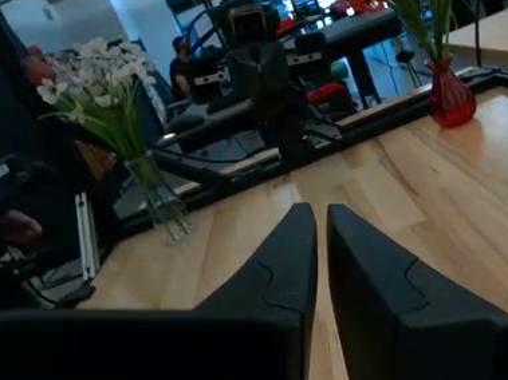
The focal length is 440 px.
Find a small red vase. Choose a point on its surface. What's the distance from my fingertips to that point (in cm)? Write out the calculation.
Where the fingertips would meet: at (323, 221), depth ~ 10.9 cm
Small red vase: at (452, 99), depth ~ 64.7 cm
Ahead = object depth - fingertip depth = 64.7 - 10.9 = 53.8 cm
Right of the fingertips ~ 24.4 cm
Down from the fingertips ~ -8.9 cm
Distance = sqrt(ahead**2 + right**2 + down**2) = sqrt(53.8**2 + 24.4**2 + (-8.9)**2) = 59.7 cm
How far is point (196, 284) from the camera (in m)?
0.526
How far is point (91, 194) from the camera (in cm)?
75.5
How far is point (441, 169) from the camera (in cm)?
54.5
